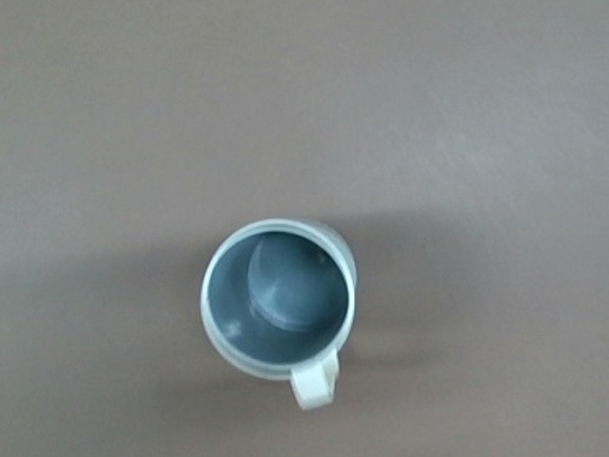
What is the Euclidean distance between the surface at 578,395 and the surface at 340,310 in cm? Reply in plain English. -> My estimate is 17.8 cm.
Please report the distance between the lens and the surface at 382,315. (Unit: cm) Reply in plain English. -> It's 43.3 cm away.
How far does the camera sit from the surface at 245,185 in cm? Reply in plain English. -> Approximately 44.2 cm.
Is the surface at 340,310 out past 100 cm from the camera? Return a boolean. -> False
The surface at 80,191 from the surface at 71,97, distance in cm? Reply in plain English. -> It comes to 6.3 cm.
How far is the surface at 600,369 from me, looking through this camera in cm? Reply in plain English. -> 41.2 cm.
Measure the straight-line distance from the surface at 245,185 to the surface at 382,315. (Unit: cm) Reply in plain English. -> Looks like 12.9 cm.
